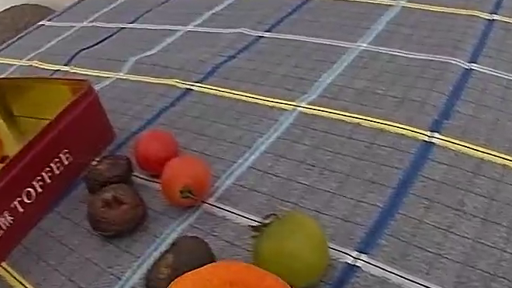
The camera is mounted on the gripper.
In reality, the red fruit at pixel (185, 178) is 0.031 m wide.
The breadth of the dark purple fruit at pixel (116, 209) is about 0.036 m.
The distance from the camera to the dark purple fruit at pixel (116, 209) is 0.282 m.
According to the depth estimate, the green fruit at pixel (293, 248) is 0.217 m from the camera.
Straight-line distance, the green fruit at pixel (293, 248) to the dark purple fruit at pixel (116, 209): 0.118 m.
